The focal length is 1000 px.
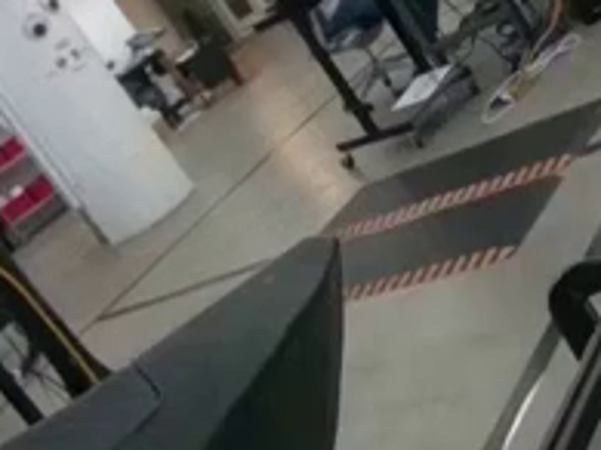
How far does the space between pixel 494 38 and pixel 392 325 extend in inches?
83.71

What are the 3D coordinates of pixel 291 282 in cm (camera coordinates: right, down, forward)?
(-0.1, 0.5, 9.5)

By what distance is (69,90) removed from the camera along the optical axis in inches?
190.42

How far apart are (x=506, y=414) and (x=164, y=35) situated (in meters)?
3.58

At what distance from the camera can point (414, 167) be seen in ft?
13.78

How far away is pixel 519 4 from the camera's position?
14.303 ft

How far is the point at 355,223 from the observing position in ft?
13.22

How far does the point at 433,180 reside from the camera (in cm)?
390.4

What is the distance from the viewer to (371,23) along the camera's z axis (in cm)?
458.9

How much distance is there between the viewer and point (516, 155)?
357.1 cm

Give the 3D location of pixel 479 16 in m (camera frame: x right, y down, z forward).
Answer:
(0.833, -0.964, 4.503)

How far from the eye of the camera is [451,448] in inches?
89.11

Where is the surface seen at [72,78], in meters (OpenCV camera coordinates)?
(-1.060, -0.703, 4.846)

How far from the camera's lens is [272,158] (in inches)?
209.05
